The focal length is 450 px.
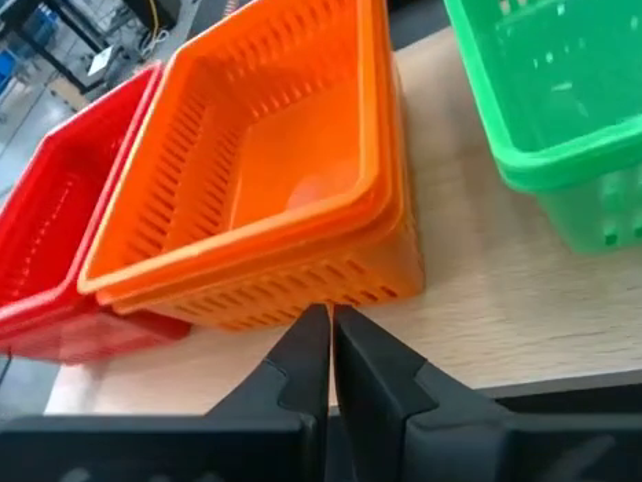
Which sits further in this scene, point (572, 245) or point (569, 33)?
point (569, 33)

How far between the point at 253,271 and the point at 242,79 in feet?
0.49

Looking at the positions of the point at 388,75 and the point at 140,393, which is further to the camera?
the point at 140,393

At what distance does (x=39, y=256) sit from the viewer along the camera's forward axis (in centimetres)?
25.4

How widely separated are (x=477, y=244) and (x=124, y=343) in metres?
0.17

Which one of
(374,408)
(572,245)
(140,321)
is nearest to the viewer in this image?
(374,408)

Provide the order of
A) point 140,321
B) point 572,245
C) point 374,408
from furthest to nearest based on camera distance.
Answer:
point 140,321 → point 572,245 → point 374,408

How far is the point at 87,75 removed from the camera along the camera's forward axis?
134.89 inches

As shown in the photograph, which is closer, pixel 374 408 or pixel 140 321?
pixel 374 408

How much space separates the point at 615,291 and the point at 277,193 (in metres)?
0.15

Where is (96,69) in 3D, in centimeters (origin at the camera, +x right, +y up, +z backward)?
(-177.9, 135.9, -340.6)

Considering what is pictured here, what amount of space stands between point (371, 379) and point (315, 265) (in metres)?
0.07

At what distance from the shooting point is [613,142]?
0.09m

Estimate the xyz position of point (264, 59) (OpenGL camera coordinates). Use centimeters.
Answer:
(-3.1, 9.7, -23.8)

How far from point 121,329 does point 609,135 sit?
0.614 feet

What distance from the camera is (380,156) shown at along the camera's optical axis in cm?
11.7

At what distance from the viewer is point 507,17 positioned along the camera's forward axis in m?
0.21

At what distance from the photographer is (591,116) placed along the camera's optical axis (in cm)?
17.2

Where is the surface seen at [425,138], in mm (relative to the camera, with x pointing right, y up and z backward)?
(48, 47, -210)

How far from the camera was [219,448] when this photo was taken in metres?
0.03

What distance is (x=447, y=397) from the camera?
6.3cm

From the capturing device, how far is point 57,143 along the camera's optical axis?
0.930 feet

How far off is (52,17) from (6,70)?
1.26m
